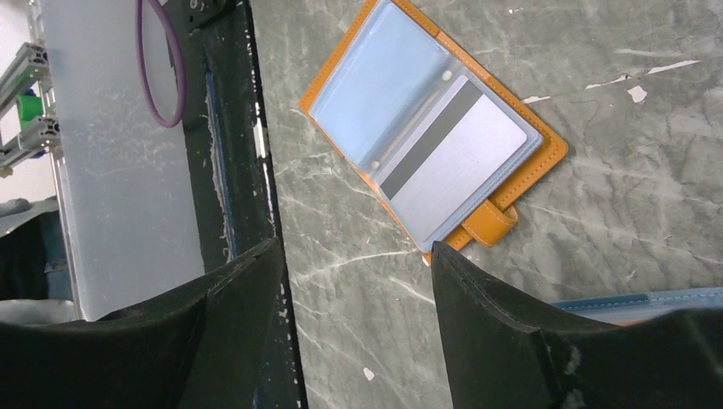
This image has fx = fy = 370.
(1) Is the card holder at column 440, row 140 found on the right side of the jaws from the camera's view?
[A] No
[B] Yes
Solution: [B] Yes
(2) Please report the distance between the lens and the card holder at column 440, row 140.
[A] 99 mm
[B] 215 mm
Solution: [B] 215 mm
